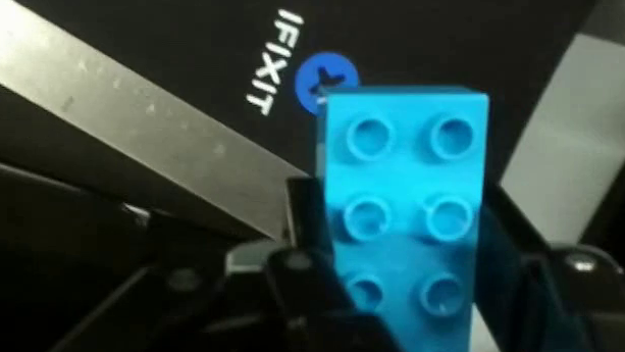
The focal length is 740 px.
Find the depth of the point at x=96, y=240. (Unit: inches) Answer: 10.3
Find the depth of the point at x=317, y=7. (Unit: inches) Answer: 9.8
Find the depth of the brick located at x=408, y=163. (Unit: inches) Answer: 6.1
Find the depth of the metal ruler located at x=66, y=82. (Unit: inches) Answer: 9.7
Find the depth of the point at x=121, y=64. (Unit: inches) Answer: 9.8
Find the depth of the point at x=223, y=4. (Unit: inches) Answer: 9.7
